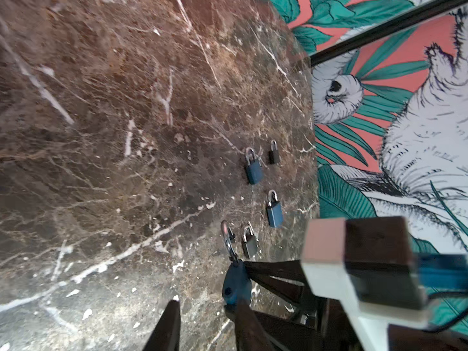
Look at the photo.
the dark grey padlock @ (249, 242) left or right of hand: right
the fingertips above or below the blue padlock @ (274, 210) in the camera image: below
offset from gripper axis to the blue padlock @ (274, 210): right 14.8cm; down 15.3cm
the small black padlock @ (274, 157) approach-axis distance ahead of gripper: 38.4cm
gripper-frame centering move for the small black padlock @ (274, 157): right 15.7cm; down 7.1cm
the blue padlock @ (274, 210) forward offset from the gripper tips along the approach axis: 31.5cm
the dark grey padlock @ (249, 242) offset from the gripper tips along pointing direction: 23.1cm
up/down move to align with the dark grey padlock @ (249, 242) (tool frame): down 16.0cm
